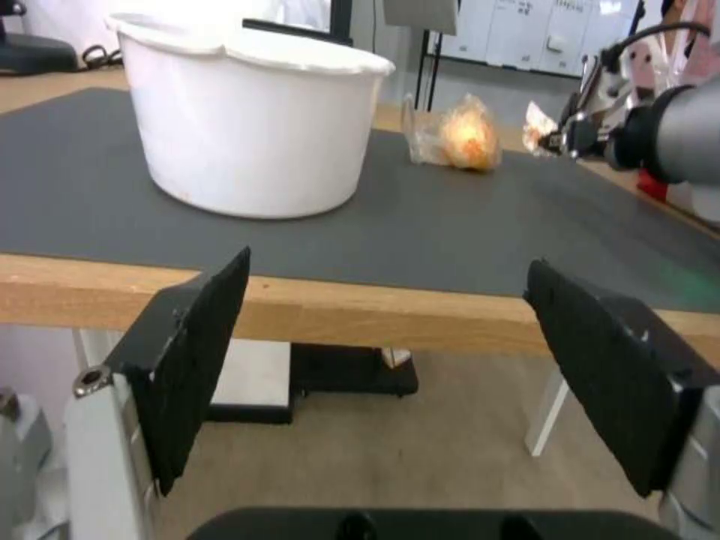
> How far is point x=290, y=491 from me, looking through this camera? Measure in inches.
approximately 39.3in
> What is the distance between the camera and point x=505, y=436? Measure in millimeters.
approximately 1246mm
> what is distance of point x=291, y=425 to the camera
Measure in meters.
approximately 1.152m
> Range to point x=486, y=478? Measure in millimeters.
approximately 1121mm
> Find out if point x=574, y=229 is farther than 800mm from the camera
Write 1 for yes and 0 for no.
0
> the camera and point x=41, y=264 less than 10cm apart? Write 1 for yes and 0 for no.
0
